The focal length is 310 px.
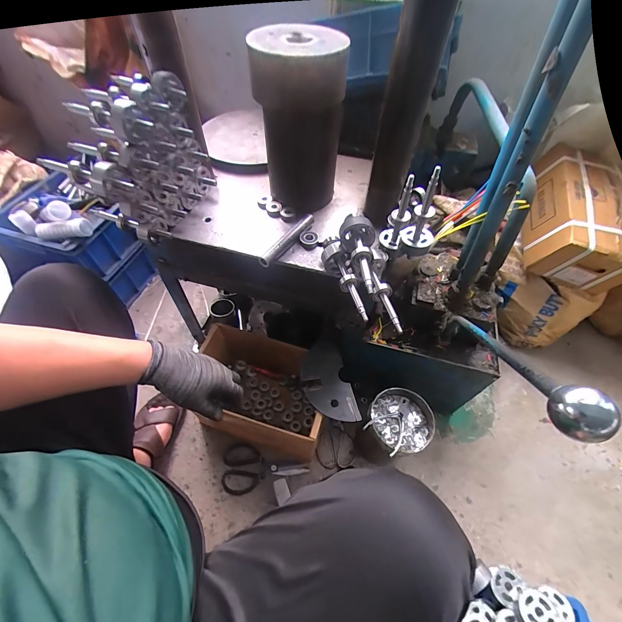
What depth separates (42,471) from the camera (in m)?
0.287

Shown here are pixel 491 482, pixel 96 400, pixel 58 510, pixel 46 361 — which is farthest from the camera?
pixel 491 482

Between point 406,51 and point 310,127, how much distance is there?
156mm

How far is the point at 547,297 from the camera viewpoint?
0.859m

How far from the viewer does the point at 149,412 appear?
781 millimetres

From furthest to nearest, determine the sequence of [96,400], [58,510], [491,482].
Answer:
[491,482] > [96,400] > [58,510]

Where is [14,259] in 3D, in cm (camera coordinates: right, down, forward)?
(-79.1, -13.7, 82.3)

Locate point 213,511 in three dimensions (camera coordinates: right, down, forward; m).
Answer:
(-0.221, 0.454, 0.699)

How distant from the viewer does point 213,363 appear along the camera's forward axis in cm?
49.8

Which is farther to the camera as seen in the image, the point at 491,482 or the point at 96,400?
the point at 491,482

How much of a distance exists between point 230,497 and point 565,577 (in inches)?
29.02

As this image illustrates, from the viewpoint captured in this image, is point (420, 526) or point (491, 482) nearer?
point (420, 526)

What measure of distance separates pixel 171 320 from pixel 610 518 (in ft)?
4.126

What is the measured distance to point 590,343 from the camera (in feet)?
3.299

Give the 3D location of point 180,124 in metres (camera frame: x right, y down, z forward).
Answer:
(-0.217, -0.310, 0.513)

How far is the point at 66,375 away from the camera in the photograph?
377mm

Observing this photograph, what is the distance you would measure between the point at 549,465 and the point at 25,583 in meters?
0.988

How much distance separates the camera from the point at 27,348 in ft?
1.167

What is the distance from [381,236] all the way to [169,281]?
0.462 m

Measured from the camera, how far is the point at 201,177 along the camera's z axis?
1.997ft

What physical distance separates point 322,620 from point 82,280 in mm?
523

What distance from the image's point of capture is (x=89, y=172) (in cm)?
43.9

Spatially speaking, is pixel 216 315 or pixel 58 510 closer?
pixel 58 510
